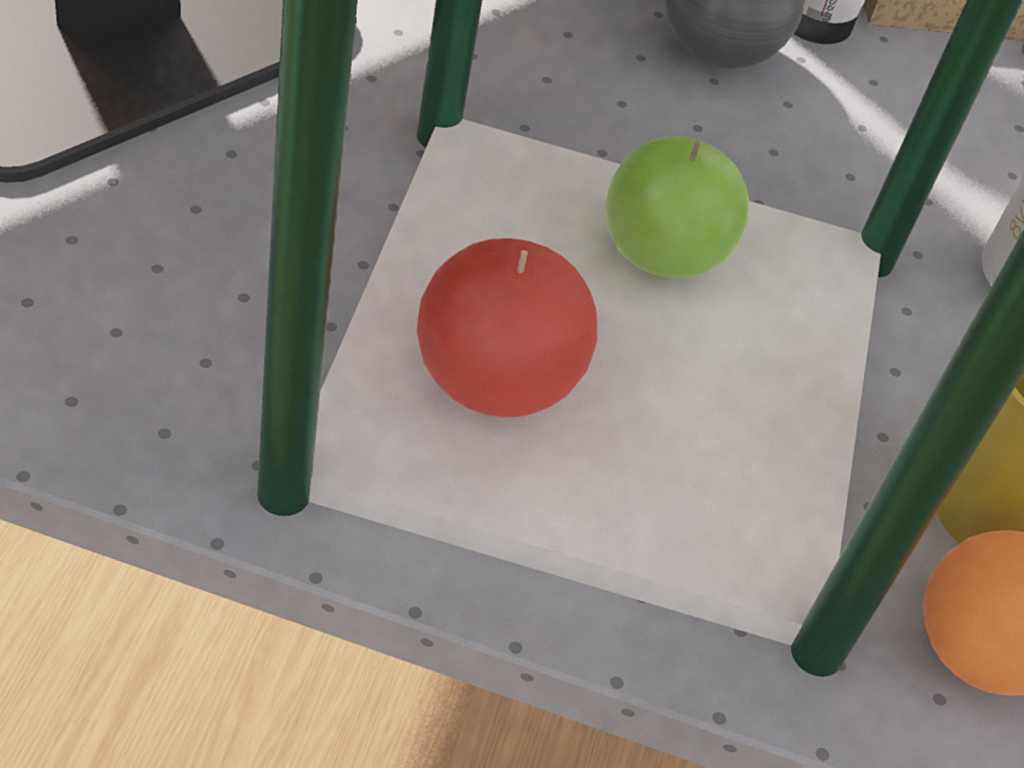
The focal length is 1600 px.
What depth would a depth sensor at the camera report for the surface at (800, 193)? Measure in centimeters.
About 80.6 centimetres.
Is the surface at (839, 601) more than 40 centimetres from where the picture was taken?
Yep.
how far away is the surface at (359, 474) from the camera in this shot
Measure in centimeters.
About 63.6 centimetres.
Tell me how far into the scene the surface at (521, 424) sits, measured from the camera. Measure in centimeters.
About 66.5 centimetres.
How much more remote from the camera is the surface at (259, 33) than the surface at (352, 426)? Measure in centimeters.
About 15.4 centimetres.
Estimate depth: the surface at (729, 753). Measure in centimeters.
About 61.5 centimetres.
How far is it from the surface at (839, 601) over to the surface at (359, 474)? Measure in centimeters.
About 19.2 centimetres.
